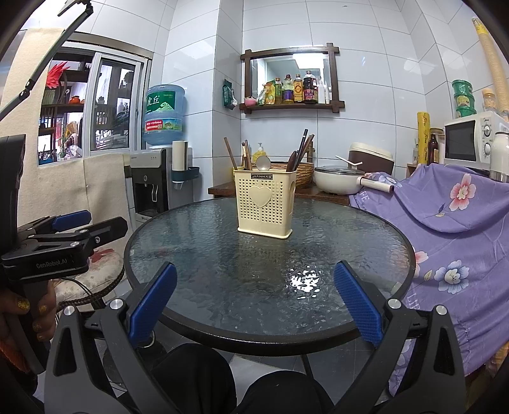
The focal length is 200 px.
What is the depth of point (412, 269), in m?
0.279
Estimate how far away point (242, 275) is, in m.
0.317
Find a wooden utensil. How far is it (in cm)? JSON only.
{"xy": [292, 158], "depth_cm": 41.5}
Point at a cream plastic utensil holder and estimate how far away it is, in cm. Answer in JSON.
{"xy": [266, 194], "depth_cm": 44.7}
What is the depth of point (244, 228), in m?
0.500
